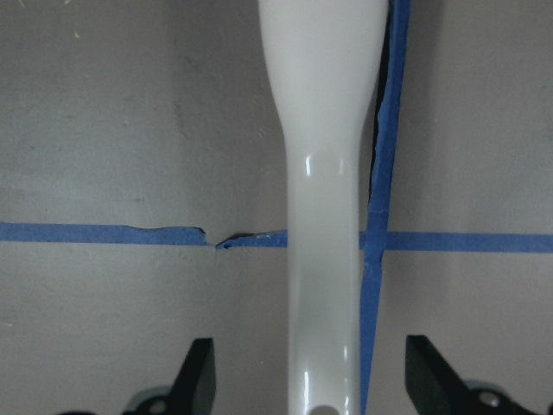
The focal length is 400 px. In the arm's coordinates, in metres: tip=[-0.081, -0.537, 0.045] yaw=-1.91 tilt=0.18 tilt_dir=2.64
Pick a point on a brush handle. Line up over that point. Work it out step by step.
Brush handle: at (321, 43)
Going straight down, the gripper lands at: (308, 353)
Error right in the image ≈ 0.003 m
Error up in the image ≈ 0.114 m
Image right, in the arm's axes = (cos(yaw), sin(yaw)) = (cos(-1.91), sin(-1.91)) = (-0.333, -0.943)
Image up, in the arm's axes = (-sin(yaw), cos(yaw)) = (0.943, -0.333)
Move = error right · image right + error up · image up = 0.003 · (-0.333, -0.943) + 0.114 · (0.943, -0.333) = (0.107, -0.041) m
Target = tip + move = (-0.081, -0.537) + (0.107, -0.041) = (0.026, -0.578) m
Distance to move = √(0.107² + (-0.041)²) = 0.115 m
Lined up before moving (within 0.02 m)? 0.115 ≥ 0.02, so no
